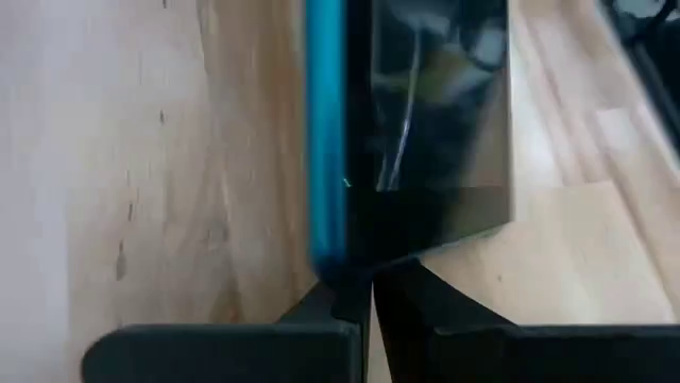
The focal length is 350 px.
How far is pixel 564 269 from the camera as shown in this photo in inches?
5.95

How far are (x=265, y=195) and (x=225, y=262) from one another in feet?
0.086

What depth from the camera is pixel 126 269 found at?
4.04 inches

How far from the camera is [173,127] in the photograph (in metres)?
0.120

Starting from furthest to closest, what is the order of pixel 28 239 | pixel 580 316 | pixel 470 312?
pixel 580 316 → pixel 28 239 → pixel 470 312

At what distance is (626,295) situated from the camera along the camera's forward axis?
15.7 cm

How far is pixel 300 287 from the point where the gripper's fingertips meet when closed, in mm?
28

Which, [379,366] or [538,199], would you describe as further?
[538,199]

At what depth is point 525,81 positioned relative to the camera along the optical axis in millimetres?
179

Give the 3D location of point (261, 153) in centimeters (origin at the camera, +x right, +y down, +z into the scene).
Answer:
(-3.0, -1.5, 12.6)

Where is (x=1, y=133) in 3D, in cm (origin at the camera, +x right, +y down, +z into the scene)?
(-10.4, -1.9, 10.4)

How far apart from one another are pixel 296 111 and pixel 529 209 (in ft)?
0.366

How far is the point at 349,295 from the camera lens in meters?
0.069

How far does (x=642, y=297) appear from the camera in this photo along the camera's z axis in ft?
0.522

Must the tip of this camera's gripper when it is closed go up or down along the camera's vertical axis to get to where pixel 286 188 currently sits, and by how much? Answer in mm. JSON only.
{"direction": "up", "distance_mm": 21}

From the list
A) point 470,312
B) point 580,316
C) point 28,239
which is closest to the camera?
point 470,312

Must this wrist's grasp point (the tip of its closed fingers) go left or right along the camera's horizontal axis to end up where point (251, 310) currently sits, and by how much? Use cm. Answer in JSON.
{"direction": "left", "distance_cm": 3.9}

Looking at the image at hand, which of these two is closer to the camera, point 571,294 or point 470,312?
point 470,312

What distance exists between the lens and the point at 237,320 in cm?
10.7

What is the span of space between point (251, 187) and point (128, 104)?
51 mm

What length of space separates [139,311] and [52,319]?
21mm

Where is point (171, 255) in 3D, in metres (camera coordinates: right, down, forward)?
(-0.054, 0.019, 0.107)

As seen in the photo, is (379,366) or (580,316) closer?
(379,366)

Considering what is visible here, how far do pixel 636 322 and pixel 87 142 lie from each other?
0.762ft

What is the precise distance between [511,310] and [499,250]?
0.078ft

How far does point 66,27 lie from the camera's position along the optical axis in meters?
0.119

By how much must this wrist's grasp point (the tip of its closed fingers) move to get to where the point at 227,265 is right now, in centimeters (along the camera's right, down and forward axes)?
(-4.7, 0.4, 0.2)
